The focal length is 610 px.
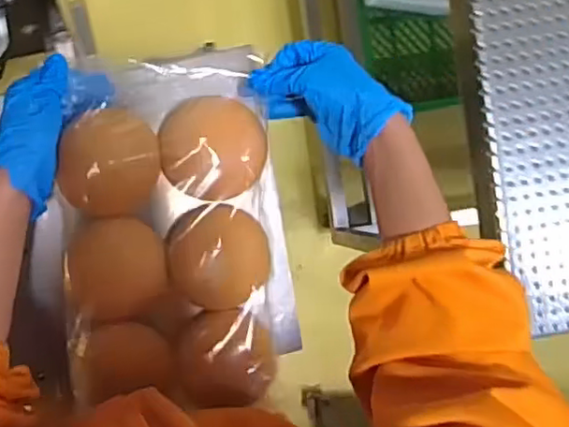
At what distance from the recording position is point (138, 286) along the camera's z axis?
564 millimetres

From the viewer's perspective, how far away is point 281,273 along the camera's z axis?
0.62m

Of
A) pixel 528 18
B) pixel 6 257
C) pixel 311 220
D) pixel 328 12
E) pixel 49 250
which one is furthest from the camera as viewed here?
pixel 311 220

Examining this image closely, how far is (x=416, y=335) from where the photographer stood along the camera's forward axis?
18.23 inches

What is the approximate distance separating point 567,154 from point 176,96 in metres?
0.36

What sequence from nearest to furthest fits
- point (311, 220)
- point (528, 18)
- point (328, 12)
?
point (528, 18)
point (328, 12)
point (311, 220)

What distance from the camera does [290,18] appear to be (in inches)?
53.17

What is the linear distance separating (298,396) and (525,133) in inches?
36.86

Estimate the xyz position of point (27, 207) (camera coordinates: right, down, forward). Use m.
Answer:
(-0.199, -0.005, 0.442)

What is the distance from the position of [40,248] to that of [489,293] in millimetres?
382

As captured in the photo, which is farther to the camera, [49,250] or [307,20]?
[307,20]

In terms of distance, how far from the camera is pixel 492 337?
435 mm

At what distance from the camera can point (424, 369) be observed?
0.45m

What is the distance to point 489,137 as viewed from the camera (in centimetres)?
60.5

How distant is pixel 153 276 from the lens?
1.860 feet

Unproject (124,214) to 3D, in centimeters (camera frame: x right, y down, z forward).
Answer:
(-15.1, 0.1, 55.4)

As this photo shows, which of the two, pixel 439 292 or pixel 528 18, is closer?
pixel 439 292

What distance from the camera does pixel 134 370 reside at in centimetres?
56.6

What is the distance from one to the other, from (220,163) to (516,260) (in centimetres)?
28.7

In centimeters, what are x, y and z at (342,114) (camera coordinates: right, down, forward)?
(4.4, -8.1, 52.0)

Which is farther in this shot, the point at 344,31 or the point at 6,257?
the point at 344,31

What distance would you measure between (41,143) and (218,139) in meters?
0.17

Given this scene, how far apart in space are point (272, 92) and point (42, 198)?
23.1 centimetres
